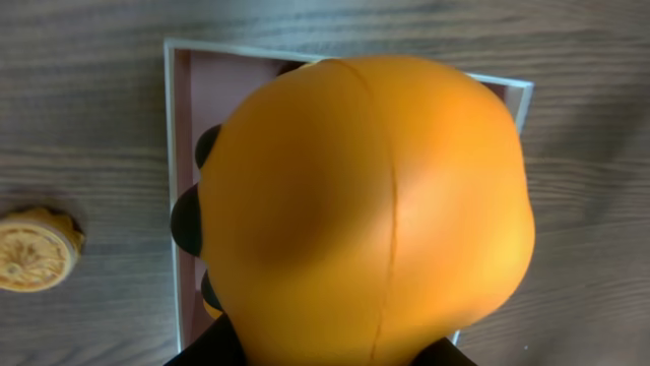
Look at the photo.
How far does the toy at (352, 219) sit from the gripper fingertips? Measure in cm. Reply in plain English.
The toy at (352, 219) is located 4.7cm from the end effector's fingertips.
